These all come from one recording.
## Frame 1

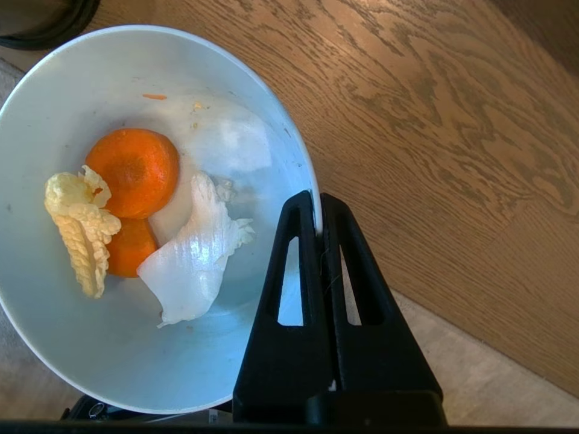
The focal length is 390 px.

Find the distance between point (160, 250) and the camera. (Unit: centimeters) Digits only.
16
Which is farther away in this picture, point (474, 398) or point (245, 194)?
point (474, 398)
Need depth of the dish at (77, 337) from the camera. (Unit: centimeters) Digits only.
14
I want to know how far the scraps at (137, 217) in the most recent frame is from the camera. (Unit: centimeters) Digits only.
16
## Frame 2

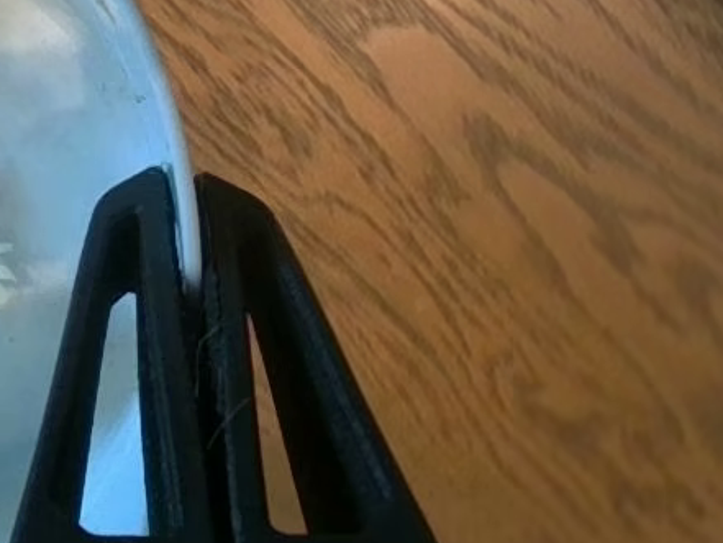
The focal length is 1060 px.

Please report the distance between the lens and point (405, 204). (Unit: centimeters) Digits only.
56
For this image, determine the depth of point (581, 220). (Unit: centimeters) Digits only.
58
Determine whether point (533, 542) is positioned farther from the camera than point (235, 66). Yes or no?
Yes
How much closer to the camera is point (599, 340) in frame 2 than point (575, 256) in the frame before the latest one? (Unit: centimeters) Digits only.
10
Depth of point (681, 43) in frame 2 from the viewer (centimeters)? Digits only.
56
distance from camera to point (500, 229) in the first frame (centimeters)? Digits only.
67
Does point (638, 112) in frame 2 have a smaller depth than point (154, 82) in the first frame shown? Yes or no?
No
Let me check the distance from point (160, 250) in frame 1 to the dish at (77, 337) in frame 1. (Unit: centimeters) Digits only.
4
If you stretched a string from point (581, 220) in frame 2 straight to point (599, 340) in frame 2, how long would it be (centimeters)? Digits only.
7
